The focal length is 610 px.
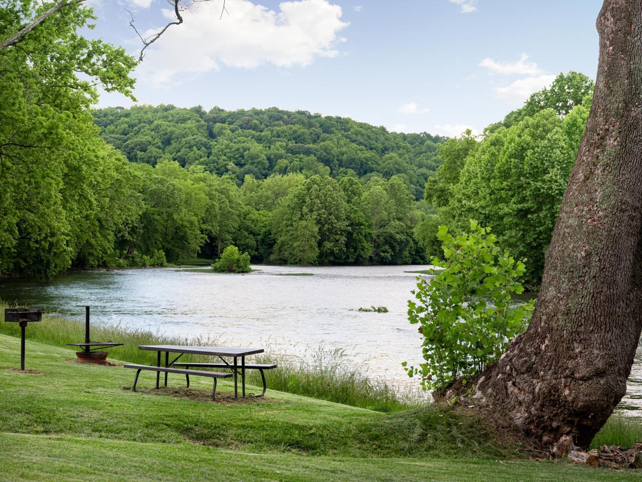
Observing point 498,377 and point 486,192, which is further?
point 486,192

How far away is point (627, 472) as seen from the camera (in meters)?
6.01

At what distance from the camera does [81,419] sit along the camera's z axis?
6516 millimetres

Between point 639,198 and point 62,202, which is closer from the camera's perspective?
point 639,198

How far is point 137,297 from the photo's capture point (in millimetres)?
37906

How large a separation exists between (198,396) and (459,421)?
3.68 meters

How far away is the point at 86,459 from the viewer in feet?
15.5

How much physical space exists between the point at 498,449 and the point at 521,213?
3243cm

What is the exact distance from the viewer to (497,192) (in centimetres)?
3841

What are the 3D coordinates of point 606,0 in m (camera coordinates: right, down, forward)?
(3.47, -2.92, 7.43)

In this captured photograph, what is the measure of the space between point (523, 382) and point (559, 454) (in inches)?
33.3

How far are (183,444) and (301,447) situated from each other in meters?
1.32

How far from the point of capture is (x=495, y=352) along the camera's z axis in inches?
326

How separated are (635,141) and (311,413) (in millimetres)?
5178

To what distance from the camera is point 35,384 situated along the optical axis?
8.34 m

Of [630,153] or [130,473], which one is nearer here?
[130,473]

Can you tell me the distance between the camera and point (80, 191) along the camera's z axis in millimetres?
30062

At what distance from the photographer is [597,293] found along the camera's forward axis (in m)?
6.88

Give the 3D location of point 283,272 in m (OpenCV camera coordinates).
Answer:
(-4.66, 3.94, 76.19)

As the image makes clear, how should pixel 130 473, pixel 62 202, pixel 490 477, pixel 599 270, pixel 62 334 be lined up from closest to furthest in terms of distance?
pixel 130 473 → pixel 490 477 → pixel 599 270 → pixel 62 334 → pixel 62 202

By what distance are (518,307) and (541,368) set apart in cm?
185

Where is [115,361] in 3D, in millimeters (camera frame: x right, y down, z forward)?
(-4325, 2526, 12883)

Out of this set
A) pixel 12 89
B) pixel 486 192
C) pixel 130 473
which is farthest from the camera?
pixel 486 192
